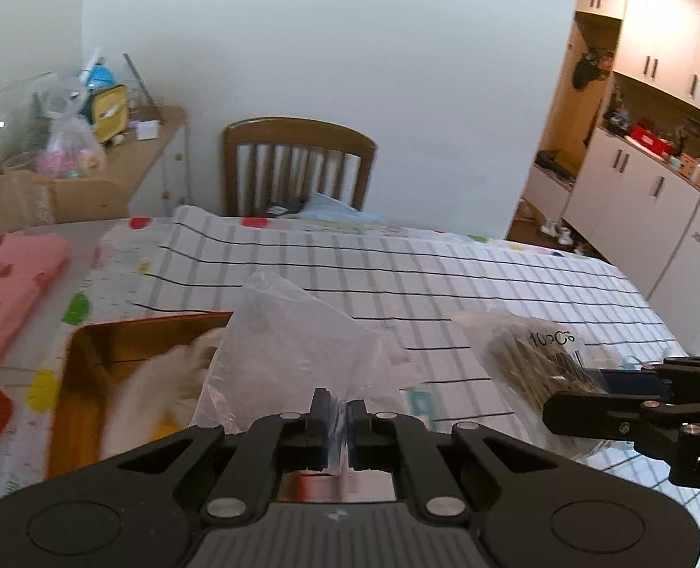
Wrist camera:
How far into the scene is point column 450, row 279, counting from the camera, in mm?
About 533 mm from the camera.

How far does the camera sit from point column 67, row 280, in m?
It's about 0.394 m away.

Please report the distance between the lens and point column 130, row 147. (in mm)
Close to 728 mm.

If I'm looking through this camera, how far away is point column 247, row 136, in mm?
1013 mm from the camera.

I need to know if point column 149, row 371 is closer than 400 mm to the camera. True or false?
true

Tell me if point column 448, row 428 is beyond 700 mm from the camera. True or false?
false

